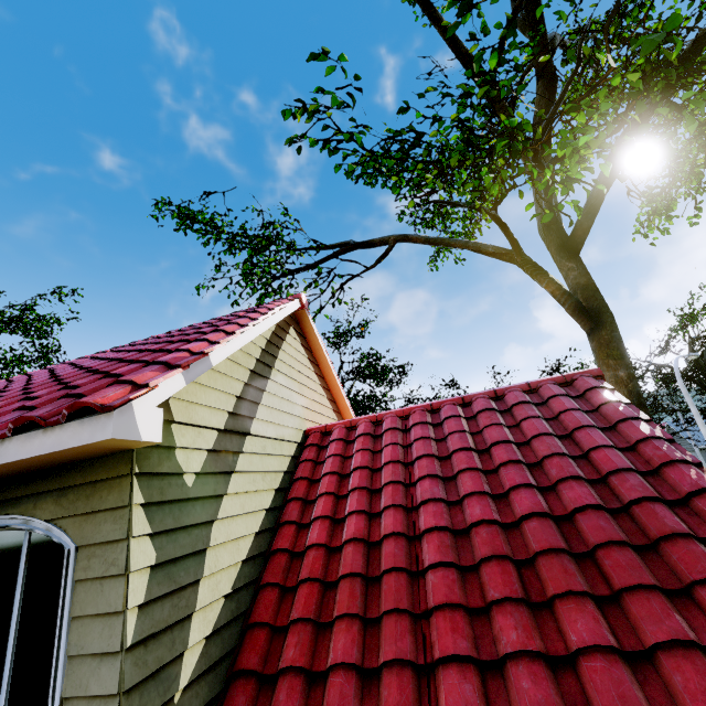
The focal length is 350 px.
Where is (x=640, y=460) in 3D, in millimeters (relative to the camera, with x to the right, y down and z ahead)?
(3438, 1287, 4223)

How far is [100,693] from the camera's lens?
2531mm

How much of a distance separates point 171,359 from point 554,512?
4474 millimetres

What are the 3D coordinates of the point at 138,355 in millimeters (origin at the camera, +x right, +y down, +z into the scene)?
(-2863, 37, 4711)

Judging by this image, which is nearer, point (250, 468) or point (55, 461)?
point (55, 461)

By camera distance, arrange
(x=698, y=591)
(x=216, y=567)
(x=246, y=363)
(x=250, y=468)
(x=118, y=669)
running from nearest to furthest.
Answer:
(x=118, y=669), (x=698, y=591), (x=216, y=567), (x=250, y=468), (x=246, y=363)

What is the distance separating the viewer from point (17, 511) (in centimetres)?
323

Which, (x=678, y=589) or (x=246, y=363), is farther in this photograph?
(x=246, y=363)

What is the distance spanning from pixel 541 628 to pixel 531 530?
0.92 meters

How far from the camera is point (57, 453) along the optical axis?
9.21 feet

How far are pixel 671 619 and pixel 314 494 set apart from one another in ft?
13.2

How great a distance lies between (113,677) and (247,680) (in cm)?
132

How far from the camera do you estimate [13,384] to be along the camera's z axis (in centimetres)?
607

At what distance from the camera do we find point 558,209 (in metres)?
7.32

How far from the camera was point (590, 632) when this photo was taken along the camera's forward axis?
2.87 metres

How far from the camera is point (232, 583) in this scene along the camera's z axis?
389 centimetres

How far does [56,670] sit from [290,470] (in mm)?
3488

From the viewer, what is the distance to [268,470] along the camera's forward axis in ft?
17.1

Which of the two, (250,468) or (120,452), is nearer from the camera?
(120,452)

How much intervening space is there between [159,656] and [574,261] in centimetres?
1415

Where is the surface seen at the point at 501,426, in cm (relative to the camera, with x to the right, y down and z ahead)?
(226, 112, 538)

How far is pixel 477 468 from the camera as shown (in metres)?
4.78

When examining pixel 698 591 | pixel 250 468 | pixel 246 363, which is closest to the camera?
pixel 698 591
